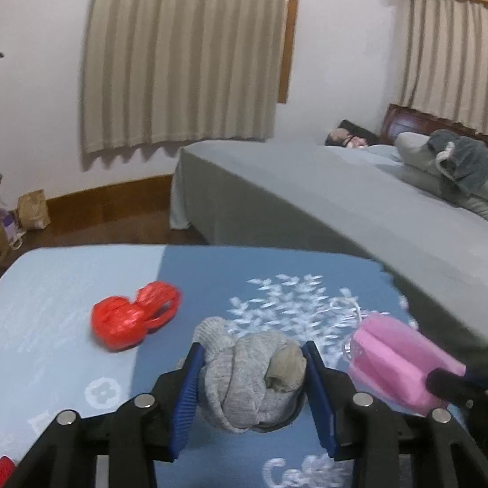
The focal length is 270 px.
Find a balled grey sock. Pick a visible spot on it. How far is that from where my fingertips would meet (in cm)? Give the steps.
Where the fingertips would meet: pixel (251, 349), depth ~ 13.1 cm
Balled grey sock: pixel (248, 382), depth ~ 9.6 cm
Forward = object depth - fingertip depth = 9.6 - 13.1 = -3.5 cm
Right of the fingertips ~ -0.1 cm
Down from the fingertips ~ 0.4 cm
Straight-line distance = sqrt(forward**2 + right**2 + down**2) = sqrt((-3.5)**2 + (-0.1)**2 + 0.4**2) = 3.5 cm
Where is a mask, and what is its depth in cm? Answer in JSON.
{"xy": [395, 362], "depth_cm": 15.3}
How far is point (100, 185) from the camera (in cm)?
167.6
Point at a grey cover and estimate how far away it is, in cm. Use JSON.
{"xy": [341, 198], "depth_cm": 81.7}
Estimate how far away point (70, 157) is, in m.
1.425
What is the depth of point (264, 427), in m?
0.103
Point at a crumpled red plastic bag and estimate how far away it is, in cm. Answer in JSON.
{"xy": [133, 316], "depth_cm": 22.6}
